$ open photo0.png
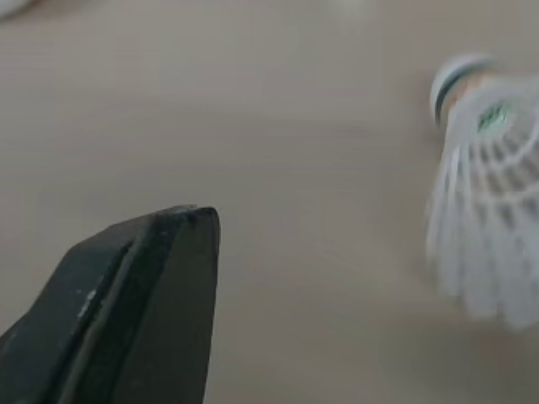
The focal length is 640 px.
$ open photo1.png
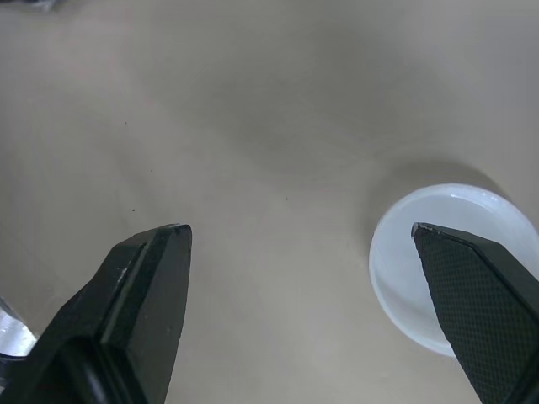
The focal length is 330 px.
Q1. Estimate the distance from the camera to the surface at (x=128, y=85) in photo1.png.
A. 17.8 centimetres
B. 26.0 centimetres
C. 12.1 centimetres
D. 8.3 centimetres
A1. A

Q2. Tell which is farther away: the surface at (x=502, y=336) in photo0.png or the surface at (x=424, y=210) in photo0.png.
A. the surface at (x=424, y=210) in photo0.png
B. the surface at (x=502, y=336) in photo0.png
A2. A

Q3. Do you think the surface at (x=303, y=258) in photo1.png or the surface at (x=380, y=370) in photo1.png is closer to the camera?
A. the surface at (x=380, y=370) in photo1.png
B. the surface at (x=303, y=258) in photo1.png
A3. A

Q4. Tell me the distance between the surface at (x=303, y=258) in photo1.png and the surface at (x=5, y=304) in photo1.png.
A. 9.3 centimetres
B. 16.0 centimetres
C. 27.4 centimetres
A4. B

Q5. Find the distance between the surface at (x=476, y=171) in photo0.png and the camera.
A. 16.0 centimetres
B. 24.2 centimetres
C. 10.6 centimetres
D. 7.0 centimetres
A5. A

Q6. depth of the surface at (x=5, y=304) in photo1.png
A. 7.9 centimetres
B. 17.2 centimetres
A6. B

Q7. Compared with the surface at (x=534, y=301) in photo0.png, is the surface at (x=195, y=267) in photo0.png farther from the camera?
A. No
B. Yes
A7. A

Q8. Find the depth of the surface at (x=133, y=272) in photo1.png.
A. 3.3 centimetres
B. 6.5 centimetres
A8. B

